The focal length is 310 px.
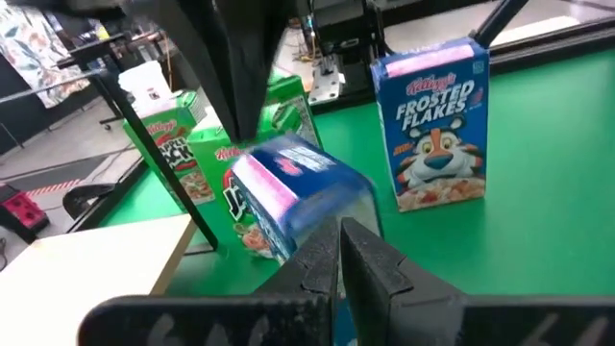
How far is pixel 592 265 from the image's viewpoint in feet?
0.62

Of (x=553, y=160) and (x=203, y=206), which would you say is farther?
(x=203, y=206)

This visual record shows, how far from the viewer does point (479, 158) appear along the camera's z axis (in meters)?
0.23

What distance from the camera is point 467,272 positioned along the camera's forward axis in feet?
0.69

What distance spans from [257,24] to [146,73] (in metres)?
3.67

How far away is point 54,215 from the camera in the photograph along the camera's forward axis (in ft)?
7.74

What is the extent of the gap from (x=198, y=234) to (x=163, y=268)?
0.295ft

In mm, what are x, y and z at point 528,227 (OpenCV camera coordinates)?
(158, 37, 223)

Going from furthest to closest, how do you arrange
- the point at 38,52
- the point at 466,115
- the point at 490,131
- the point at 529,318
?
1. the point at 38,52
2. the point at 490,131
3. the point at 466,115
4. the point at 529,318

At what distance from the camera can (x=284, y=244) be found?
12.1 cm

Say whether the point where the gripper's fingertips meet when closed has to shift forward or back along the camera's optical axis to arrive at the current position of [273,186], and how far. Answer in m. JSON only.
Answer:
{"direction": "forward", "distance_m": 0.025}

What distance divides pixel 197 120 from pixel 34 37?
20.276 ft

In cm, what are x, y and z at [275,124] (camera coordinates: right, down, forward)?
(-2.2, -3.3, 19.7)

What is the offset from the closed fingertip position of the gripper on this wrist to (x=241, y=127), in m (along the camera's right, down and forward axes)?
(-0.045, -0.044, 0.049)

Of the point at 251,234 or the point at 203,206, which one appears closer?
the point at 251,234

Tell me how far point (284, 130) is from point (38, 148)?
5.21 meters

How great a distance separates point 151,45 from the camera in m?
4.04

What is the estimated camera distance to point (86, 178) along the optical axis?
2781 mm

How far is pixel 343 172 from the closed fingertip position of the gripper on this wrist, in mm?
30

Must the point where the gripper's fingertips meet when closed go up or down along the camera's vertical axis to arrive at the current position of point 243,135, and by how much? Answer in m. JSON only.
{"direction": "up", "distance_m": 0.040}

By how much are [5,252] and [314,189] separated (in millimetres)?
3058

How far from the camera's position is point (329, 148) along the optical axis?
39.7 cm

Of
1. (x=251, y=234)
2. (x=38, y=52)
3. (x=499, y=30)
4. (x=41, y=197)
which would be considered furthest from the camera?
(x=38, y=52)

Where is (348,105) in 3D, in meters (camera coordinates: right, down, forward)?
(0.058, -0.107, 0.472)

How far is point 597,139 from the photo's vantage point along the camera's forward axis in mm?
274

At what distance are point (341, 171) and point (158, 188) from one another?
1.261ft
